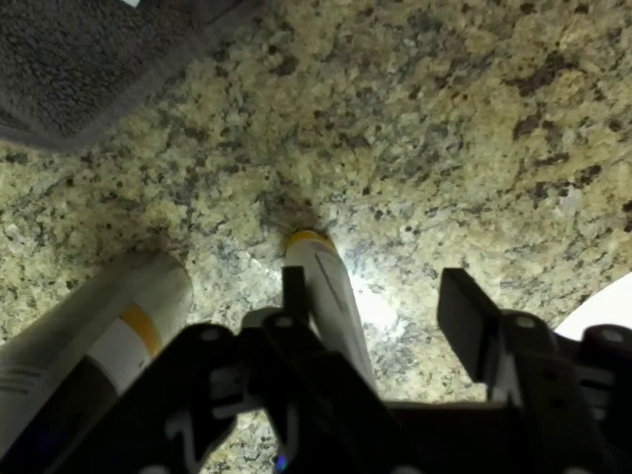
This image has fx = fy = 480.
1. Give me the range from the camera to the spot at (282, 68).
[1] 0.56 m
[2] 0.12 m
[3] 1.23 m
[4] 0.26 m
4
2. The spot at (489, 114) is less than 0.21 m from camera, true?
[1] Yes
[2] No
2
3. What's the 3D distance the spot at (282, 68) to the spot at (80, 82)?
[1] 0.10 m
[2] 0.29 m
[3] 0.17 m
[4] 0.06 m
1
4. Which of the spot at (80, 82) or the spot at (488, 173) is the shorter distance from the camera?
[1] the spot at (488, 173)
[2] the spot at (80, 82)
2
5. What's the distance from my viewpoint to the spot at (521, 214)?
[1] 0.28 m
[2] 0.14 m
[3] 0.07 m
1
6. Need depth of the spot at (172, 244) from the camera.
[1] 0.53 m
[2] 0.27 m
2
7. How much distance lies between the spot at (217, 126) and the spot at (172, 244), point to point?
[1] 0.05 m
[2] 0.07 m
2
